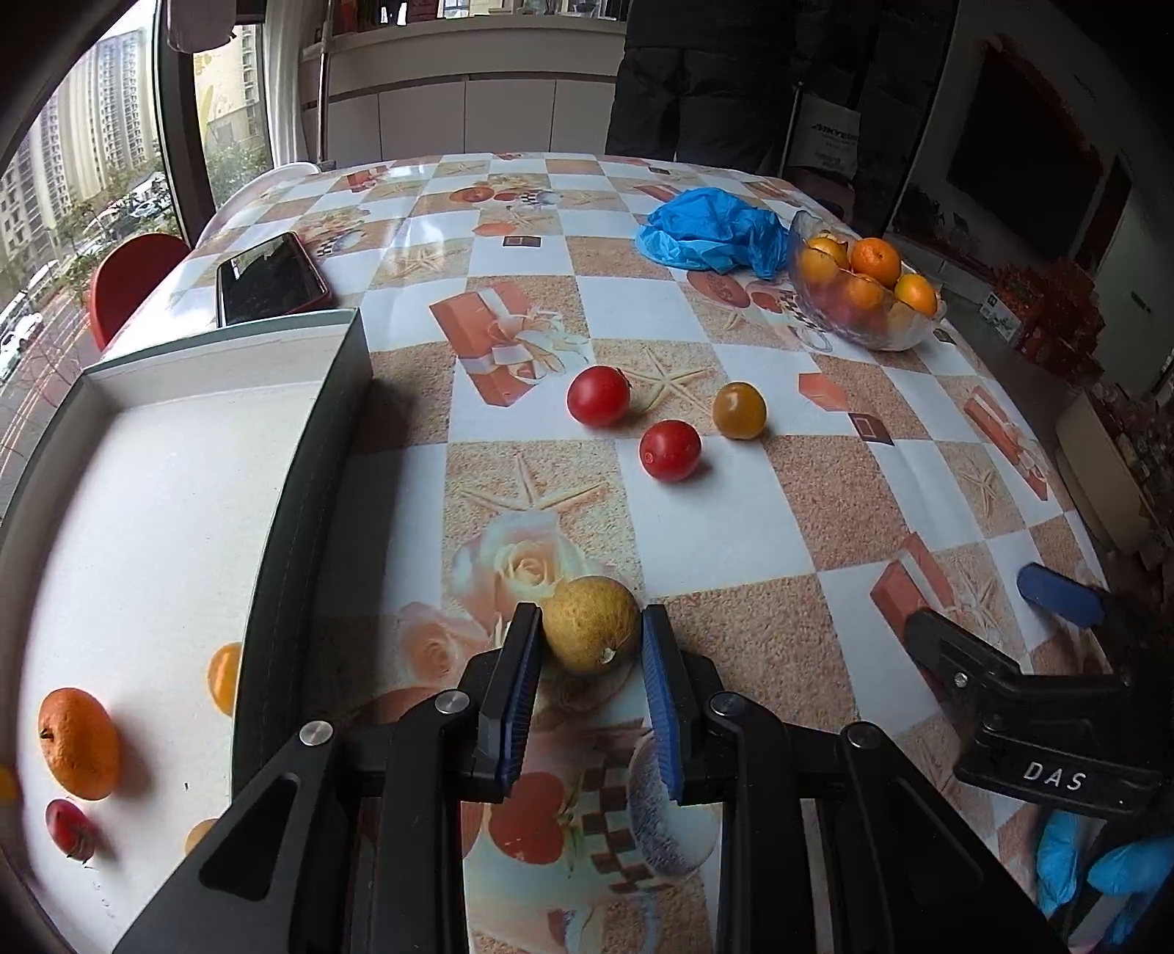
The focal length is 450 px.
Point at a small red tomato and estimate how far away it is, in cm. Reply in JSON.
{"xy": [670, 445], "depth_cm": 15.4}
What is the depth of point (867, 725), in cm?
6.5
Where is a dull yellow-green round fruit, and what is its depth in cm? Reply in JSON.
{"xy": [593, 614], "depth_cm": 10.9}
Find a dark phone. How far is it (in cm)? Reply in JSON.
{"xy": [271, 279], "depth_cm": 22.0}
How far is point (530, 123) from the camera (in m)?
1.083
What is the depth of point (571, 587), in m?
0.117
